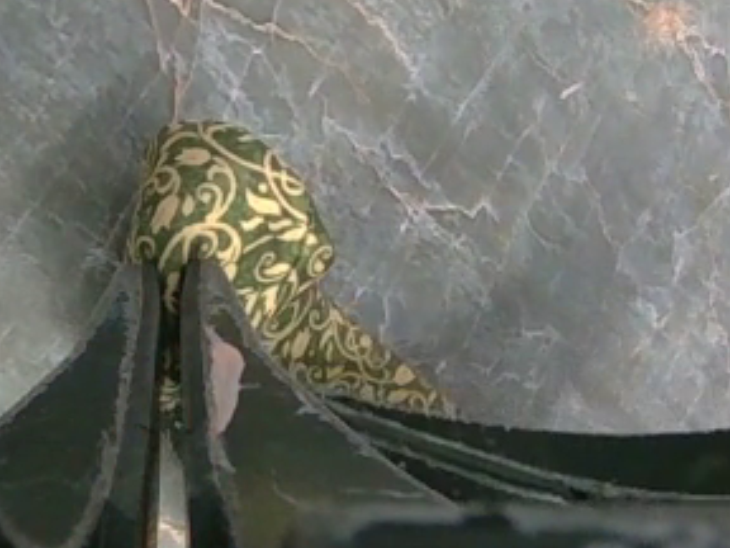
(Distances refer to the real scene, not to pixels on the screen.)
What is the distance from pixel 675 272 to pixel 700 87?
52 mm

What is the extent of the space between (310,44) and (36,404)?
0.435 feet

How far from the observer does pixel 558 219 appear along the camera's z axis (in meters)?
0.281

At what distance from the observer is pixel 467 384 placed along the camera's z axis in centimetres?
27.6

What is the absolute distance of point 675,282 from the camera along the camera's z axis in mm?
323

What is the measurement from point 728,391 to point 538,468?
17.5cm

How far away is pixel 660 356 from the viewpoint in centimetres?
32.9

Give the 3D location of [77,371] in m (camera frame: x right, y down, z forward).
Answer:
(-0.028, 0.009, 0.103)

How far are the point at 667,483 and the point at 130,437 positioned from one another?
13.5 centimetres

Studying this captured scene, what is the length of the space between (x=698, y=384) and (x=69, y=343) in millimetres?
213

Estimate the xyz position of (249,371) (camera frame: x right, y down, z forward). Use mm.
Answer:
(-11, 9, 105)

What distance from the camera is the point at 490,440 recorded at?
207 millimetres

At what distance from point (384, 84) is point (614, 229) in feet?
0.309

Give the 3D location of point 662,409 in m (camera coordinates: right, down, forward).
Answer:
(0.083, 0.037, 0.338)

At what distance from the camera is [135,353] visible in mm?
108

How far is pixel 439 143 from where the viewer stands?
245 mm

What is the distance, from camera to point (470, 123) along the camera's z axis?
24.9 cm

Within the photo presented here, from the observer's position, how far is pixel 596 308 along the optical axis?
0.302 meters
